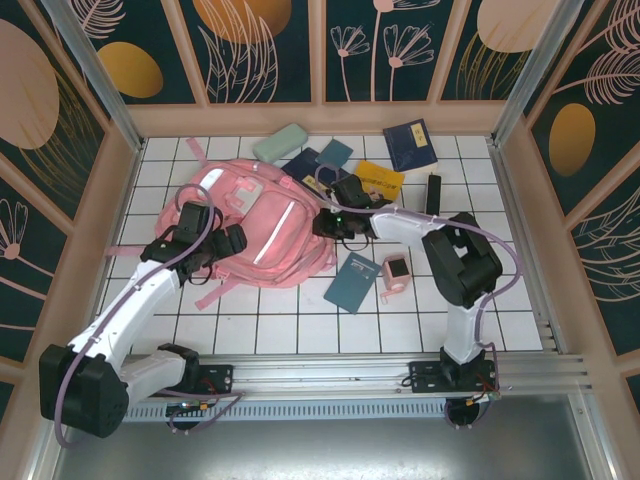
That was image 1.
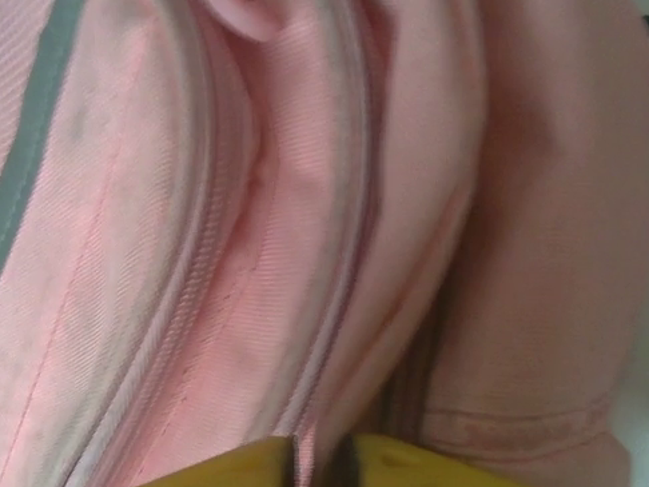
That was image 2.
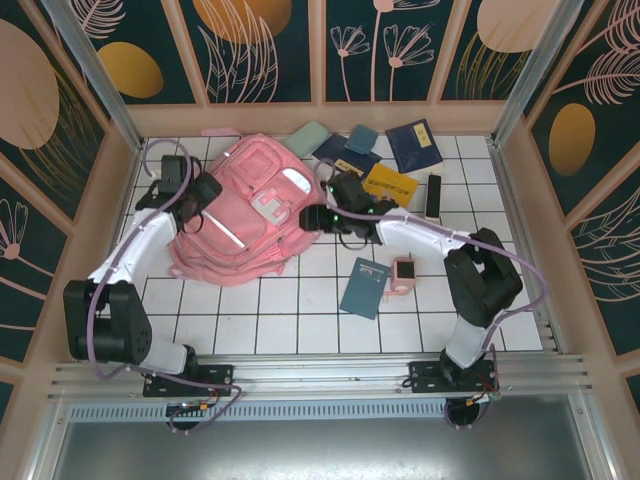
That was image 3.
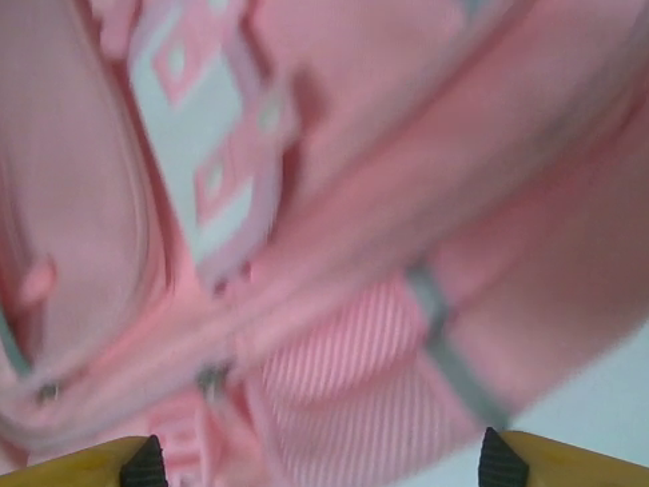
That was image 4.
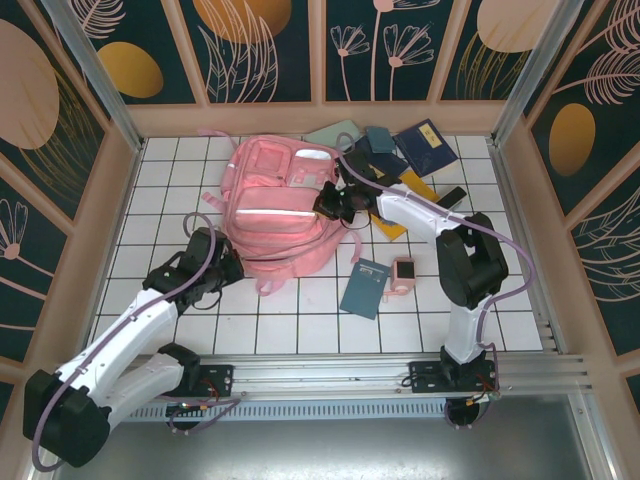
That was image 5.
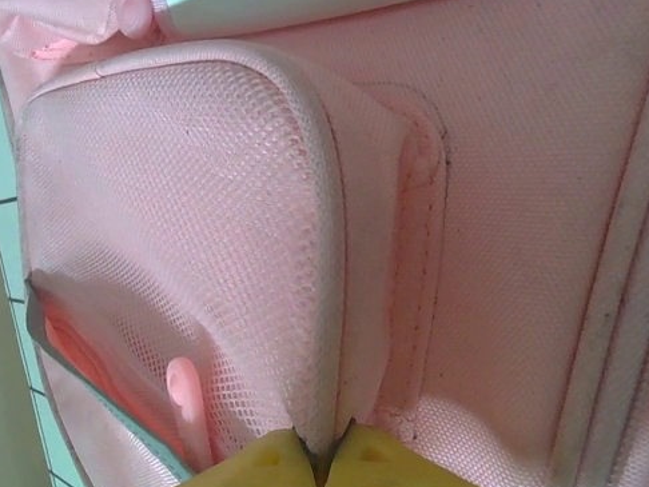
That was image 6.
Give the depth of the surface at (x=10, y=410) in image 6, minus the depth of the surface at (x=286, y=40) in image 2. 46.5 cm.
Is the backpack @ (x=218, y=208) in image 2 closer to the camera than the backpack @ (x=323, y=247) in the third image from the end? Yes.
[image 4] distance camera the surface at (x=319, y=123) 16.5 cm.
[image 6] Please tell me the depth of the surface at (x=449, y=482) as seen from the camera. 6.9 cm.
